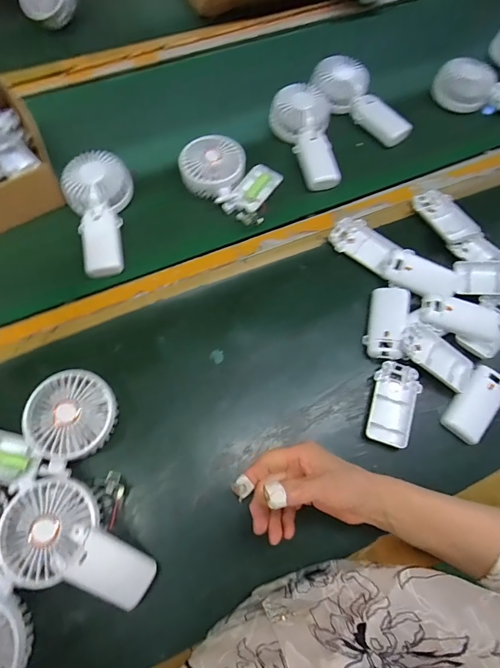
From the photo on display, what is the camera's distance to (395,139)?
23.77 inches

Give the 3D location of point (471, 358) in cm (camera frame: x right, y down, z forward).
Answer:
(27.6, 3.1, 47.2)

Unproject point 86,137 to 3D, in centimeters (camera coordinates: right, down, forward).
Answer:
(-30.6, -36.8, 71.0)

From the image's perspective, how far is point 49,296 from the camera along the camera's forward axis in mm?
598

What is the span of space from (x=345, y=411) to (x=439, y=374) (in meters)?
0.121

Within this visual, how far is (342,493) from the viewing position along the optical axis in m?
0.323

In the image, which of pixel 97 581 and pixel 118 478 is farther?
pixel 118 478

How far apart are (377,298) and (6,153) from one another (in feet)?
1.788

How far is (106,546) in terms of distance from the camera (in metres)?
0.349

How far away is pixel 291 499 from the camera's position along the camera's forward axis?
311mm

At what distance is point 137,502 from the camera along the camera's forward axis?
406 mm

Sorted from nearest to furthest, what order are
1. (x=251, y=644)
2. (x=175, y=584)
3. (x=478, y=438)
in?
1. (x=251, y=644)
2. (x=175, y=584)
3. (x=478, y=438)

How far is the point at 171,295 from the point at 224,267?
0.267ft

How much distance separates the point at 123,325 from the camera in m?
0.472

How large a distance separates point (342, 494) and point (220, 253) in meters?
0.337

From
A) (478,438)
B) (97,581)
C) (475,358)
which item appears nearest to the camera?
(97,581)

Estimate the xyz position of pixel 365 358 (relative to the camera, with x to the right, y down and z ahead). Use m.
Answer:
(0.144, 0.030, 0.473)

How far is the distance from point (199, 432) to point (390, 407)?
22.4 cm

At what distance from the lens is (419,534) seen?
0.335 meters

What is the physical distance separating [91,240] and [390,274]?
1.286 feet

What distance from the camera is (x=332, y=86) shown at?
61.9 centimetres

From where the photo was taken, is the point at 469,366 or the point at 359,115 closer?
the point at 469,366
